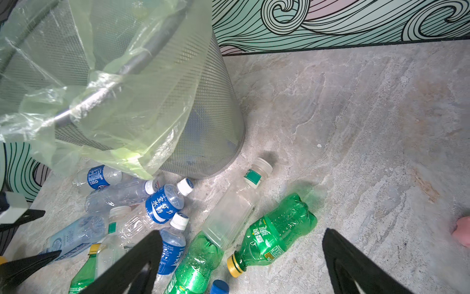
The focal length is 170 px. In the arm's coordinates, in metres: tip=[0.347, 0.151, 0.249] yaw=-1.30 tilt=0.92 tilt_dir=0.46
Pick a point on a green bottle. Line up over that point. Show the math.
Green bottle: at (277, 229)
Going straight down, the gripper lands at: (269, 230)
Error right in the picture ≈ 0.013 m
Error up in the picture ≈ 0.001 m
Picture right, in the arm's axes = (cos(yaw), sin(yaw)) = (cos(-1.30), sin(-1.30)) = (0.267, -0.964)
Picture up, in the arm's axes = (-sin(yaw), cos(yaw)) = (0.964, 0.267)
Move = error right × picture right + error up × picture up = 0.013 × (0.267, -0.964) + 0.001 × (0.964, 0.267) = (0.004, -0.012) m
Goal = tip + move = (0.347, 0.151) + (0.004, -0.012) = (0.351, 0.139) m
Distance to move = √(0.004² + (-0.012)²) = 0.013 m
Lined up before the move (within 0.02 m)? 0.013 < 0.02, so yes
